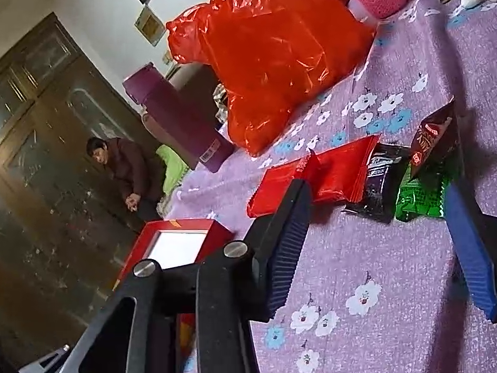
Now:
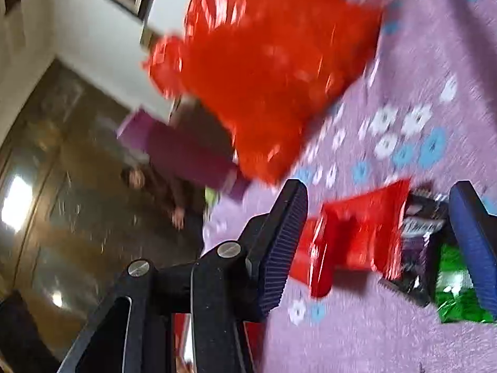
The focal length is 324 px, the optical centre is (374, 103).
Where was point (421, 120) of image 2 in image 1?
[394, 103]
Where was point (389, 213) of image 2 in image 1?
[360, 157]
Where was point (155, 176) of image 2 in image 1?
[119, 153]
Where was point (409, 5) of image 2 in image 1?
[401, 26]
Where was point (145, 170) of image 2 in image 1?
[110, 146]
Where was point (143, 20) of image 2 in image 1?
[145, 1]
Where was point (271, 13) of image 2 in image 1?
[290, 9]
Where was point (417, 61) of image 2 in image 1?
[398, 65]
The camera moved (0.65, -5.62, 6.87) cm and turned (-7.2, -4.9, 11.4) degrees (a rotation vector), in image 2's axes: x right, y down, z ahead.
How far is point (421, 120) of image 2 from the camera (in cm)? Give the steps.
In image 1: (394, 103)
Lens distortion: small
Without the rotation = (394, 103) rotated by (7.2, 4.9, -11.4) degrees = (418, 55)
Shift in y = 55 − 120 = -65 px
Pixels from centre = 55 − 103 = -48 px
Depth = (focal length × move down − pixels from centre × move ahead) / shift = (324 × (-5.62) − (-48) × 6.87) / (-65) = (-1820.88 − (-329.76)) / (-65) = -1491.12 / (-65) = 22.9 cm
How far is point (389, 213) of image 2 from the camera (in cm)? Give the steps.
In image 1: (360, 157)
Lens distortion: too large to triangulate
Depth by eye ≈ 18.6 cm
